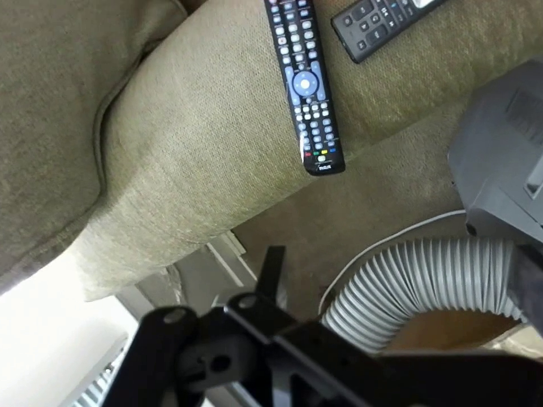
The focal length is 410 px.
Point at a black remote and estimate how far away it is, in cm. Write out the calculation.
Position in the image: (312, 125)
Endpoints: (286, 89), (328, 81)
Size in the image = √((328 - 286)² + (89 - 81)²) = 43 px
True size ≈ 4.5 cm
Depth = focal length × true size / size in the image = 410 × 4.5 / 43 = 42.9 cm
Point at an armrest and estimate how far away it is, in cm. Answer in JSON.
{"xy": [202, 148], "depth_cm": 51.6}
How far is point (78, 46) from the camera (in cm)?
50.6
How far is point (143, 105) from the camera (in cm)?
53.3
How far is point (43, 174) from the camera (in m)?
0.481
